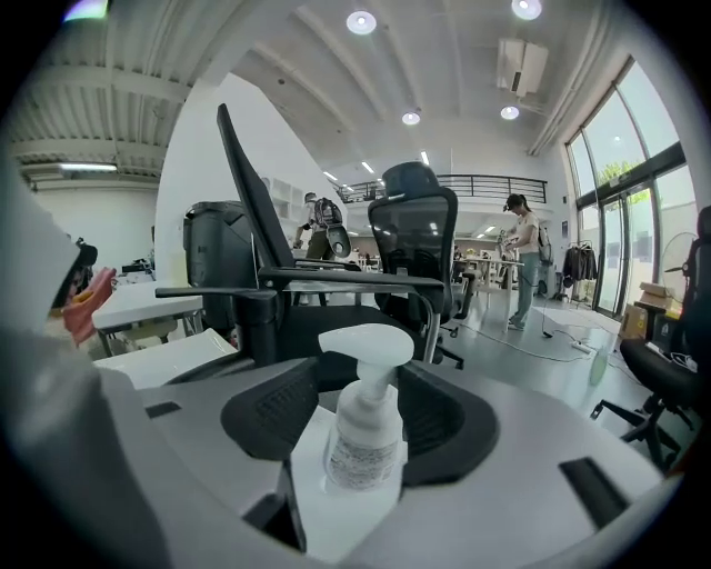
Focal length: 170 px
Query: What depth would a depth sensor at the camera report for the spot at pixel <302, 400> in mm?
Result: 76
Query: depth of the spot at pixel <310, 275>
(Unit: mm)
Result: 230
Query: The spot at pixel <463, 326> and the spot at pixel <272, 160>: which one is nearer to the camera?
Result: spot at pixel <463, 326>
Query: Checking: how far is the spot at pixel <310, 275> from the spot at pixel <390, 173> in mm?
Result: 767
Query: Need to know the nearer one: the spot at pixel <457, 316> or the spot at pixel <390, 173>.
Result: spot at pixel <390, 173>
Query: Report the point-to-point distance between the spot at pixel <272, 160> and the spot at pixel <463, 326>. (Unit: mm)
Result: 3614
